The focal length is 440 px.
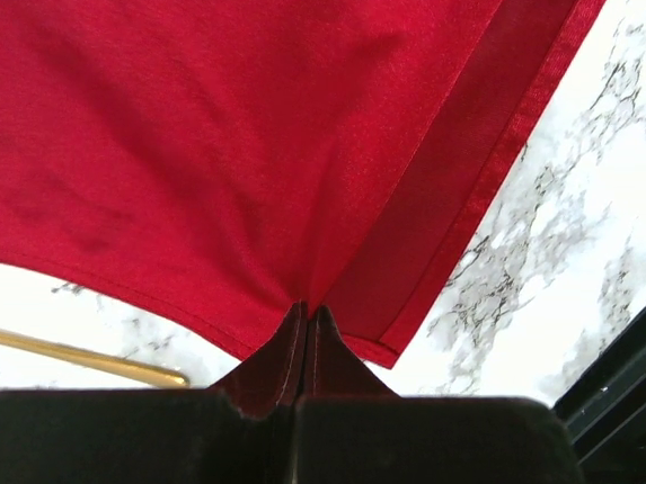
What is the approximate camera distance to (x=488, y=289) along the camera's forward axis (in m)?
0.166

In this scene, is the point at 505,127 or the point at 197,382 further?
the point at 197,382

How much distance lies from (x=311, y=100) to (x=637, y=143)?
104mm

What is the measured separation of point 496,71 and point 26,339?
0.712 ft

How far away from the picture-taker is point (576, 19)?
122 mm

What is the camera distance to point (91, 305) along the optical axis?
18.5 cm

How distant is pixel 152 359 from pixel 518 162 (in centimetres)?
16.9

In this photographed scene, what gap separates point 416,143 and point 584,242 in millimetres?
72

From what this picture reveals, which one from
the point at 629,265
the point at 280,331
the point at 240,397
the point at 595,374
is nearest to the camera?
the point at 240,397

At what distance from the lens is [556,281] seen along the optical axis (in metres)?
0.162

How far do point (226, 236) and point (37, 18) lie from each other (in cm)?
8.6

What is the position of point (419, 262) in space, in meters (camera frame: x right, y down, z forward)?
(0.035, 0.008, 0.161)

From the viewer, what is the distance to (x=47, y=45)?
13.7cm

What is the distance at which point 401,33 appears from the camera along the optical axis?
12.8 centimetres

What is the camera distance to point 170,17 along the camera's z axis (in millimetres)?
131

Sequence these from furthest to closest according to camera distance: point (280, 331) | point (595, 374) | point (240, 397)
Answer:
point (595, 374) → point (280, 331) → point (240, 397)

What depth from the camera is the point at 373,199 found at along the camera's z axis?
149 mm

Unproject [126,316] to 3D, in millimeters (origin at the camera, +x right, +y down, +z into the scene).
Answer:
(-83, 32, 186)

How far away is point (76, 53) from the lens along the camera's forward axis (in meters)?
0.138

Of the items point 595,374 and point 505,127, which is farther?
point 595,374

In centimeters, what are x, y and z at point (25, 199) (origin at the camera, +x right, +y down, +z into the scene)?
(-10.8, -1.5, 16.2)

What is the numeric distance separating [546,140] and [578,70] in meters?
0.021

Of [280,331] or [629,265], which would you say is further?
[629,265]
